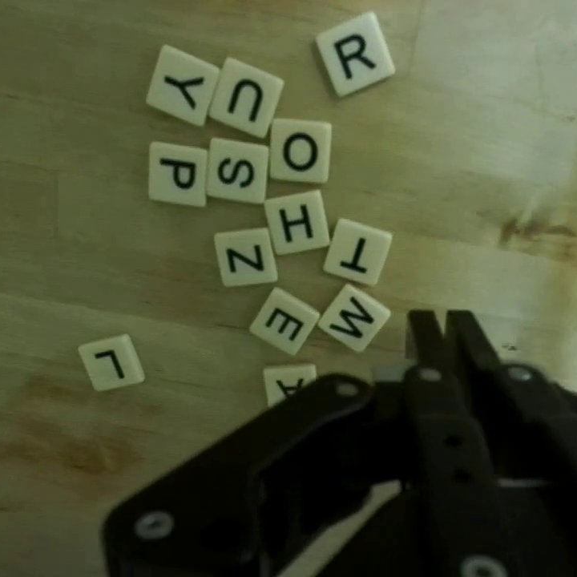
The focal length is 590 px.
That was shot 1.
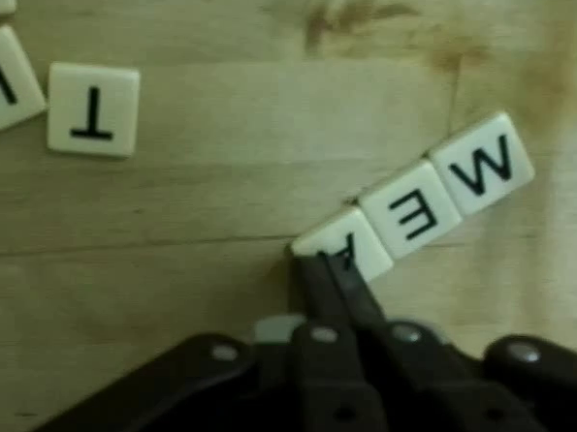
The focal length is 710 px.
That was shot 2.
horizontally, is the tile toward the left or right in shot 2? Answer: left
